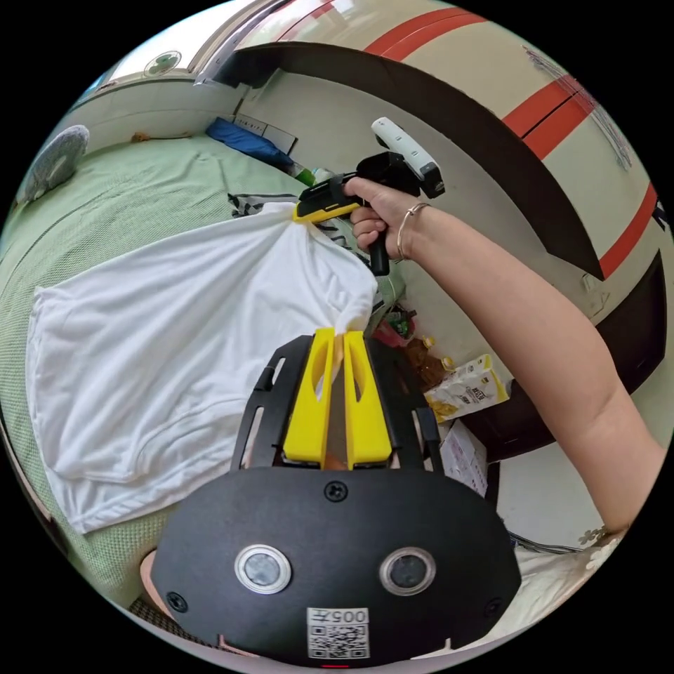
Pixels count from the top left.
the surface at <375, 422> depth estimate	0.072 meters.
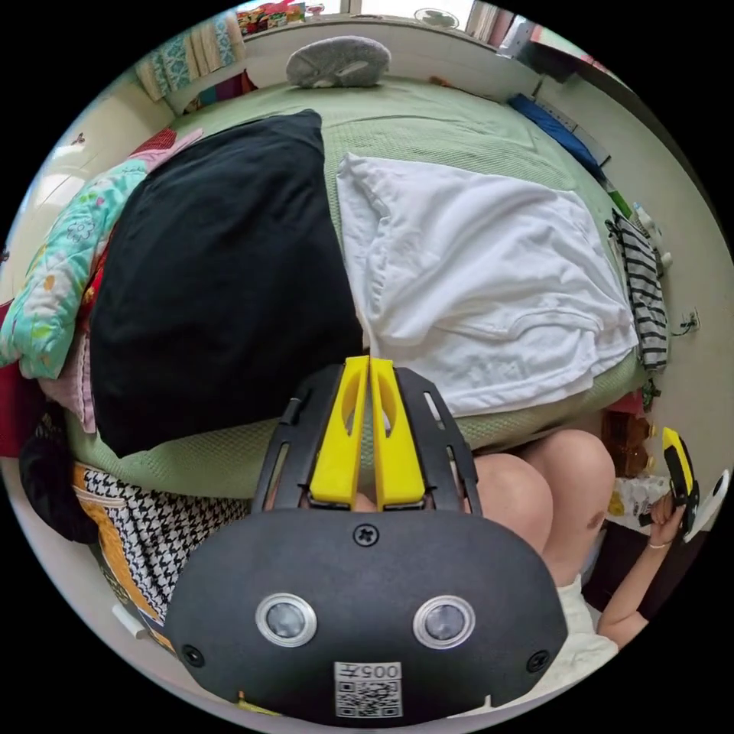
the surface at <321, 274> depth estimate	0.175 meters.
